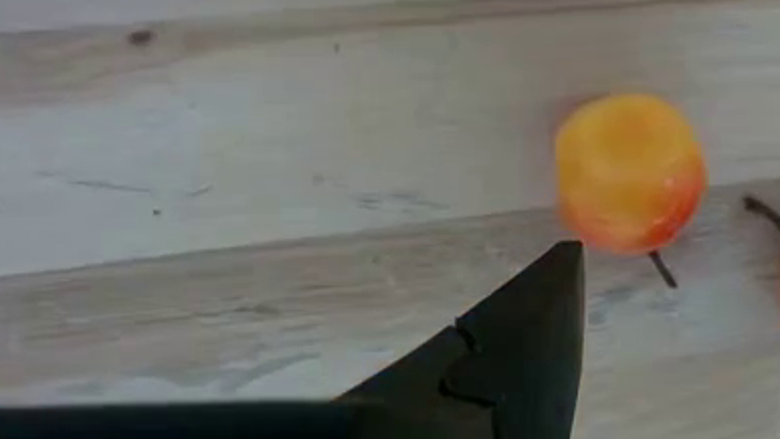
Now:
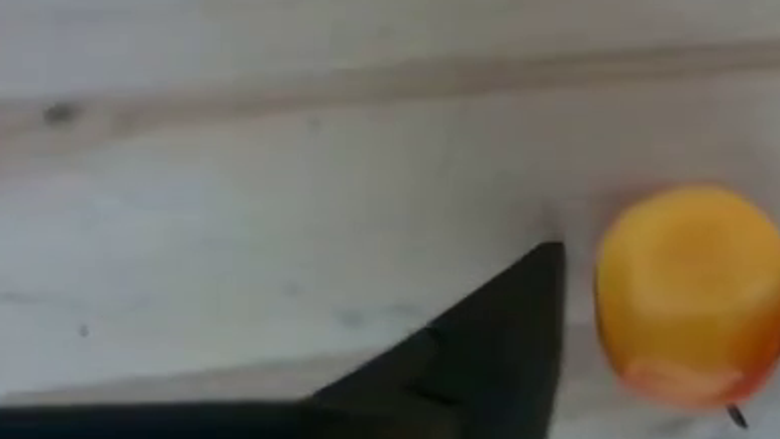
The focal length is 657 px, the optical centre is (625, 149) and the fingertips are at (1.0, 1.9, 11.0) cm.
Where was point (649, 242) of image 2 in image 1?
[595, 132]
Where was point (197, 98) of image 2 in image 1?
[246, 25]
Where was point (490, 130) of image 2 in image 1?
[471, 51]
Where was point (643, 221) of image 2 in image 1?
[591, 117]
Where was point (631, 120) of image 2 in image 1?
[578, 41]
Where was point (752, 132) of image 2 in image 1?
[671, 52]
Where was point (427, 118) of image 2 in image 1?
[422, 42]
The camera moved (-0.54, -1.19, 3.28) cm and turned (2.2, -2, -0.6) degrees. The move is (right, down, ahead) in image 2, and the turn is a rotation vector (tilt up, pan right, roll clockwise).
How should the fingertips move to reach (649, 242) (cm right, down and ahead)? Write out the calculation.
Match in image 1: (595, 132)
Lens distortion: small
Corrected for the turn = (595, 132) rotated by (-2.2, 2, 0.6) degrees = (618, 157)
Disparity in y = 157 - 242 = -85 px
Pixels from centre = 157 - 149 = 8 px
Depth = (focal length · move down - pixels from centre · move ahead) / disparity = (657 · (-1.19) - 8 · 3.28) / (-85) = (-781.83 - 26.24) / (-85) = -808.07 / (-85) = 9.5 cm
Right of the camera = (x - centre x) · depth / focal length = (649 - 625) · 9.5 / 657 = 0.3 cm
Down from the camera = (y - centre y) · depth / focal length = (242 - 149) · 9.5 / 657 = 1.3 cm
From the fingertips = (right, down, depth) - fingertips = (0.3, 1.3, 9.5) - (1.0, 1.9, 11.0) = (-0.7, -0.6, -1.5) cm
If I closed now, would that point be between the fingertips? maybe
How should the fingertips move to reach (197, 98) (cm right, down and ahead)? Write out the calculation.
Match in image 1: (246, 25)
Lens distortion: small
Corrected for the turn = (246, 25) rotated by (-2.2, 2, 0.6) degrees = (279, 49)
Disparity in x = 279 - 197 = 82 px
Pixels from centre = 279 - 625 = -346 px
Depth = (focal length · move right - pixels from centre · move ahead) / disparity = (657 · (-0.54) - (-346) · 3.28) / 82 = (-354.78 - (-1134.88)) / 82 = 780.1 / 82 = 9.5 cm
Right of the camera = (x - centre x) · depth / focal length = (197 - 625) · 9.5 / 657 = -6.2 cm
Down from the camera = (y - centre y) · depth / focal length = (98 - 149) · 9.5 / 657 = -0.7 cm
From the fingertips = (right, down, depth) - fingertips = (-6.2, -0.7, 9.5) - (1.0, 1.9, 11.0) = (-7.2, -2.6, -1.5) cm
If I closed now, would that point be between the fingertips? no
